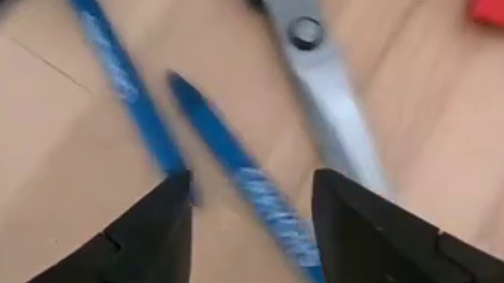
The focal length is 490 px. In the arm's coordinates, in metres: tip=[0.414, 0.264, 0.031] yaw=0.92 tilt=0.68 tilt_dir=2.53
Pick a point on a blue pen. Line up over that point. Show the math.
Blue pen: pixel (259, 191)
Where the gripper would land: (243, 207)
Error right in the image ≈ 0.005 m
Error up in the image ≈ 0.005 m
Image right, in the arm's axes = (cos(yaw), sin(yaw)) = (cos(0.92), sin(0.92)) = (0.606, 0.796)
Image up, in the arm's axes = (-sin(yaw), cos(yaw)) = (-0.796, 0.606)
Move = error right · image right + error up · image up = 0.005 · (0.606, 0.796) + 0.005 · (-0.796, 0.606) = (-0.001, 0.007) m
New position = tip + move = (0.414, 0.264) + (-0.001, 0.007) = (0.413, 0.271) m
Length of the move = √((-0.001)² + 0.007²) = 0.007 m
Already lined up (within 0.02 m)? 0.007 < 0.02, so yes
